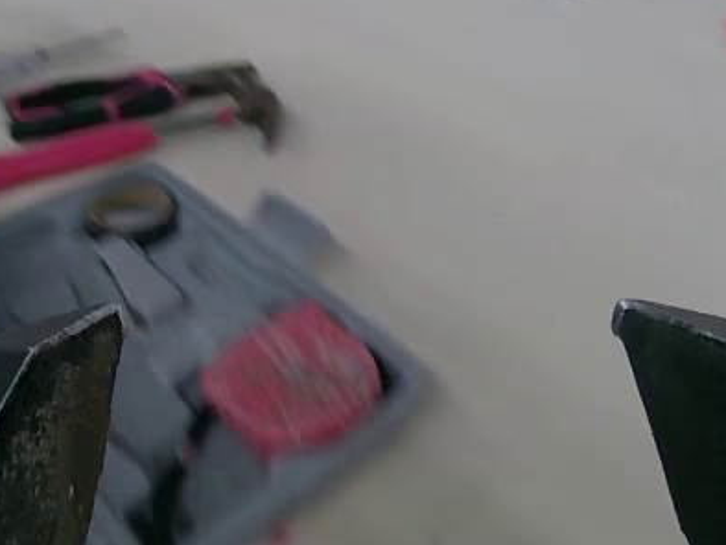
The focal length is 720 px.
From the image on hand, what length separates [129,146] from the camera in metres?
0.392

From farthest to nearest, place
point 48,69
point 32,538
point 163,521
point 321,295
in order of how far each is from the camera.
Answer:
1. point 48,69
2. point 321,295
3. point 163,521
4. point 32,538

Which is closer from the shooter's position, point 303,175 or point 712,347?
point 712,347

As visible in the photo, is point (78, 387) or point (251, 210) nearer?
point (78, 387)

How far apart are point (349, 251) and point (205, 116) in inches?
5.78

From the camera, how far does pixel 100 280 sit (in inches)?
12.02

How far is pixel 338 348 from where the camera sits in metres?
0.268

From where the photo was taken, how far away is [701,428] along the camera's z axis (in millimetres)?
85

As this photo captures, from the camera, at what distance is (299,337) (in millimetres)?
269

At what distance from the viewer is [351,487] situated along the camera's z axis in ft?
0.795

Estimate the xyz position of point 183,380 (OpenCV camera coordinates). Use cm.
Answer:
(-6.7, 4.0, 26.5)

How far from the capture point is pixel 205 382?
0.250 metres

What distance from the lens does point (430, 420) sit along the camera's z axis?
0.265 metres

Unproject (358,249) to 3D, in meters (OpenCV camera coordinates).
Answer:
(-0.003, -0.011, 0.340)

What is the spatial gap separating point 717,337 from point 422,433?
0.187 meters

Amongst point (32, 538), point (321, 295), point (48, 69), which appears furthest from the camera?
point (48, 69)

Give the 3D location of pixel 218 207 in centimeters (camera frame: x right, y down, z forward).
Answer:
(-7.4, -3.3, 36.6)

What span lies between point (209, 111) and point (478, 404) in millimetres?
252

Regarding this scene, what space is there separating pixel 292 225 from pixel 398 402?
0.099 meters

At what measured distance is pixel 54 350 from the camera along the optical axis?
0.244 feet

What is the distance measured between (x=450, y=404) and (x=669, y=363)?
0.184 m

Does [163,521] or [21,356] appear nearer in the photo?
[21,356]
